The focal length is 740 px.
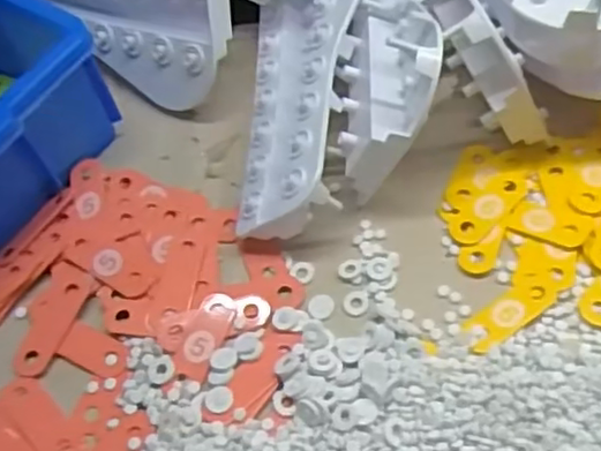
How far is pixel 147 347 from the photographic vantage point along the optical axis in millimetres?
455

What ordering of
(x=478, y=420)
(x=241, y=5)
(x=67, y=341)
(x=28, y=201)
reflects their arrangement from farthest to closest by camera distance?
(x=241, y=5), (x=28, y=201), (x=67, y=341), (x=478, y=420)

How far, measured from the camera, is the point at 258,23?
0.568m

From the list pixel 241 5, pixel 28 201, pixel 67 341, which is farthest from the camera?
pixel 241 5

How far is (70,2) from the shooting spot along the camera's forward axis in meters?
0.582

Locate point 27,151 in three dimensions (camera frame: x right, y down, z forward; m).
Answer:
(-0.168, -0.045, 0.477)

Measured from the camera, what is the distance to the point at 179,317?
1.507 ft

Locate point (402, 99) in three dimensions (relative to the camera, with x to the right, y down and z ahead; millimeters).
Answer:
(62, -77, 454)

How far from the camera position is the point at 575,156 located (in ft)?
1.585

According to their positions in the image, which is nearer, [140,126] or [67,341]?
[67,341]

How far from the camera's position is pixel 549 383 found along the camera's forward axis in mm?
394

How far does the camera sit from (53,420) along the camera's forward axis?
0.438 meters

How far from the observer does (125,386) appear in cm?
44.4

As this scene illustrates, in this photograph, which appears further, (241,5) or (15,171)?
(241,5)

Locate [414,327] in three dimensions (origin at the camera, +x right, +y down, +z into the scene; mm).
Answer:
(68, 60, 435)

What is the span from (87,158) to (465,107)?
26.9cm

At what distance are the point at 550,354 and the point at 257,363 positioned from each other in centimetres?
16.9

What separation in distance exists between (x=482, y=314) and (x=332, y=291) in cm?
9.3

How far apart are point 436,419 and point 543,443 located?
5.7 centimetres

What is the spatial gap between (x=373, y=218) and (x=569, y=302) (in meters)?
0.135

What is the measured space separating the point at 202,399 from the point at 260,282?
83mm

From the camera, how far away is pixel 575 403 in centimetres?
38.7

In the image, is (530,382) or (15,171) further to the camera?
(15,171)
